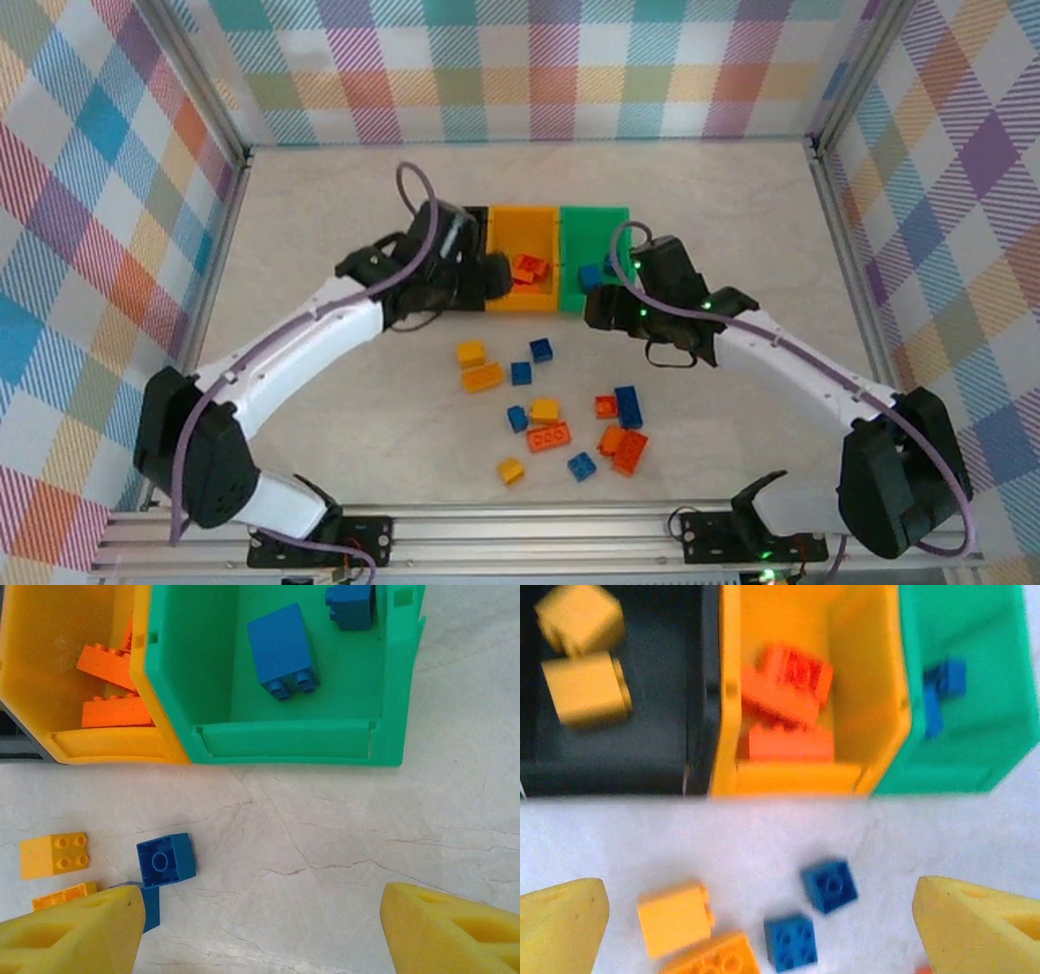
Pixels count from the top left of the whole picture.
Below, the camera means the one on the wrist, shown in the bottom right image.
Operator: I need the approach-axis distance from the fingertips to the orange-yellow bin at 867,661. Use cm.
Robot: 18.6 cm
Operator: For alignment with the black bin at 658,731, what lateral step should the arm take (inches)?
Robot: 2.8 in to the left
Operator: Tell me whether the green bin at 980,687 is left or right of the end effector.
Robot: right
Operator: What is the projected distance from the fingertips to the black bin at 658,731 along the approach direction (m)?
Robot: 0.166 m
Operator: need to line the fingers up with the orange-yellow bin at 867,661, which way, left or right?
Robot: right
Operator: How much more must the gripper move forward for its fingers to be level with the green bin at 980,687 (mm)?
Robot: 224 mm
